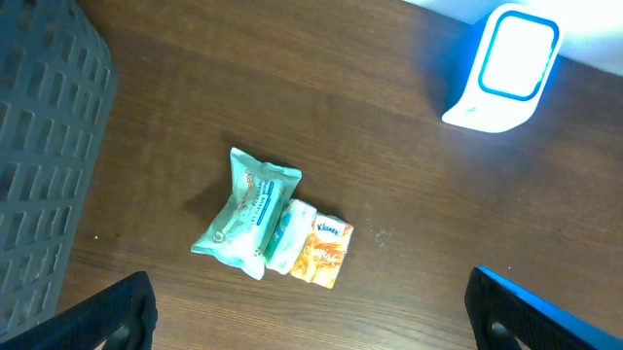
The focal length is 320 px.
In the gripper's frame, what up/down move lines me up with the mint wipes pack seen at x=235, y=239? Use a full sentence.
The TCP, moving up or down in the tool frame to center on the mint wipes pack seen at x=235, y=239, needs to go 0.127 m down.
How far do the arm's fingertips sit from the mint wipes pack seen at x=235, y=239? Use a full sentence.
The mint wipes pack seen at x=235, y=239 is located 0.240 m from the end effector's fingertips.
